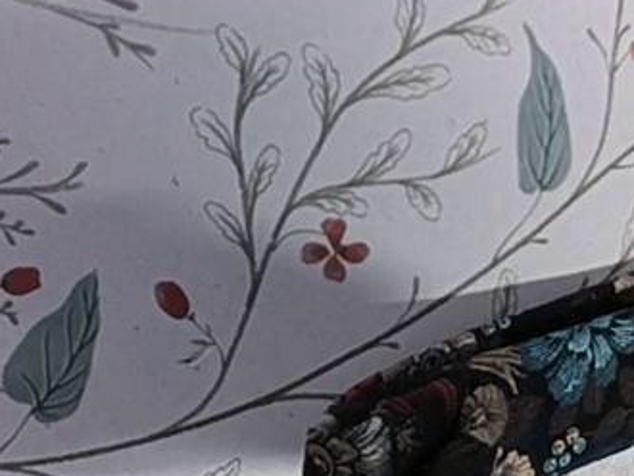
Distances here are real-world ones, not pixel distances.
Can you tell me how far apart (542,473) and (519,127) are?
0.07 meters

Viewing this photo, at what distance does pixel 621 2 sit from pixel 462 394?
0.09 meters

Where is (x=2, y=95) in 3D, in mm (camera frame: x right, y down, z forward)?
(-62, -27, 116)

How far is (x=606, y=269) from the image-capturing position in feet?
0.45

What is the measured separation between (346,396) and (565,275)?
0.05 metres

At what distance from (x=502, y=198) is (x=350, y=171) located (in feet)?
0.11

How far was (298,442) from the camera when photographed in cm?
13.2

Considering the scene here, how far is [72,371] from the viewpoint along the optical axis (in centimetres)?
12.4

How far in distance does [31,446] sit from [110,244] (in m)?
0.05

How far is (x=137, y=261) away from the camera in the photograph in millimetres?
124

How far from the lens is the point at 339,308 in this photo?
0.13 m

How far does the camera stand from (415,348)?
0.435 feet

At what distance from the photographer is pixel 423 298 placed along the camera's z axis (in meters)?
0.13

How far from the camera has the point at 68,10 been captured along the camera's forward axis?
4.57 inches

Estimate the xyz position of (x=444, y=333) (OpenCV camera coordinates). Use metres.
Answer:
(0.026, 0.020, 0.133)

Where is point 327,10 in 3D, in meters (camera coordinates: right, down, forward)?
(0.002, -0.044, 0.122)

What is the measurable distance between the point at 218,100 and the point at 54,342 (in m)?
0.06

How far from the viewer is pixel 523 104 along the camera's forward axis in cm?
12.9
